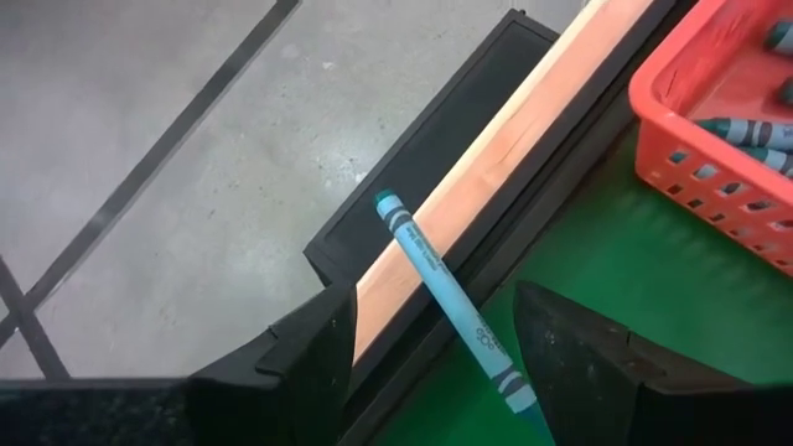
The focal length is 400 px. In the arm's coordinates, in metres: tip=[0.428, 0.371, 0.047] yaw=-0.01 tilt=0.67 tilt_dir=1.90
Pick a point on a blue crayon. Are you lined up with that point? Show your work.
Blue crayon: pixel (446, 297)
Spot straight below the gripper: (447, 302)
Gap right in the image ≈ 0.000 m
Gap up in the image ≈ 0.002 m
Image right, in the arm's axes = (cos(yaw), sin(yaw)) = (cos(-0.01), sin(-0.01)) = (1.000, -0.010)
Image up, in the arm's axes = (-sin(yaw), cos(yaw)) = (0.010, 1.000)
Move = gap right * image right + gap up * image up = 0.000 * (1.000, -0.010) + 0.002 * (0.010, 1.000) = (0.000, 0.002) m
Target = tip + move = (0.428, 0.371) + (0.000, 0.002) = (0.428, 0.373) m
Length of the move = sqrt(0.000^2 + 0.002^2) = 0.002 m
Lined up (within 0.02 m)? 0.002 < 0.02, so yes
